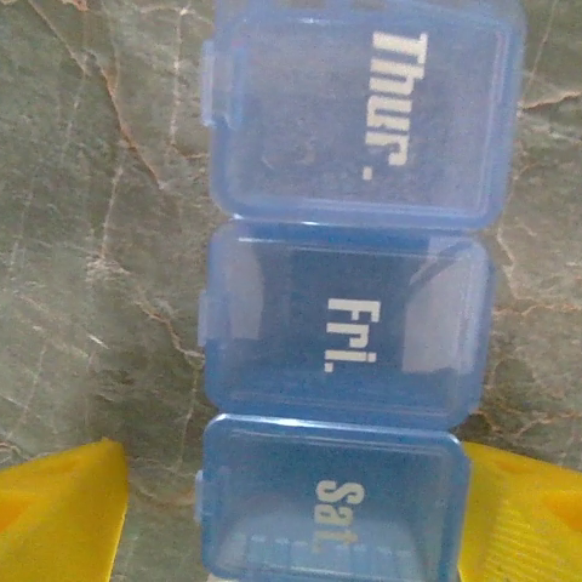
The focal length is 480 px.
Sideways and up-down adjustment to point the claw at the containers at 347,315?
0.3 in to the right / 1.6 in up

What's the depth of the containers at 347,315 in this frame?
2.5 in

